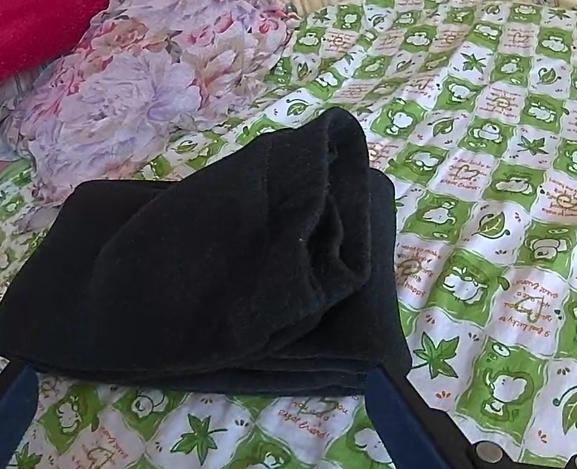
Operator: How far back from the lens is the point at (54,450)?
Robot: 17.8 cm
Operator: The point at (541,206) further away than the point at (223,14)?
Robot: no
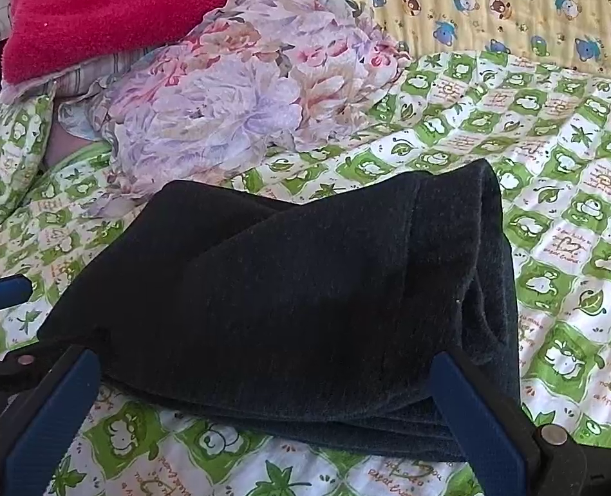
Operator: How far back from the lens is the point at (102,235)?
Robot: 31.9 cm
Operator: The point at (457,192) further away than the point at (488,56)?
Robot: no
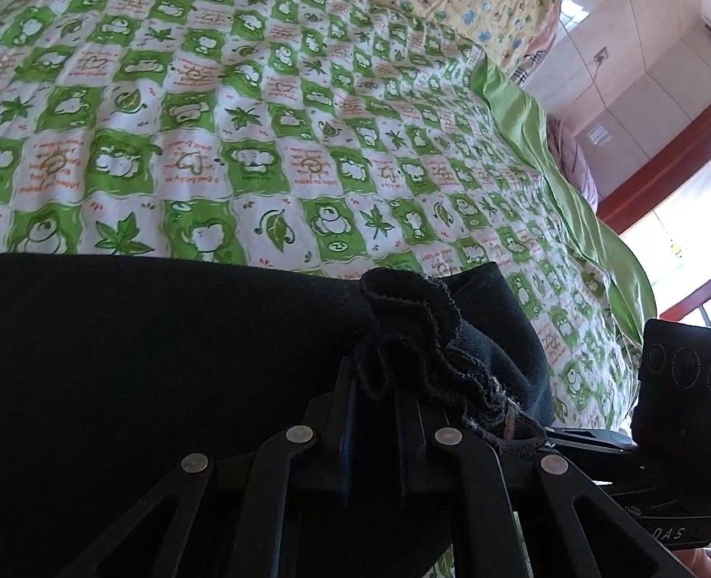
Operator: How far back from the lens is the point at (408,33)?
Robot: 42.4 cm
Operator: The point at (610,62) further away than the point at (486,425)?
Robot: yes
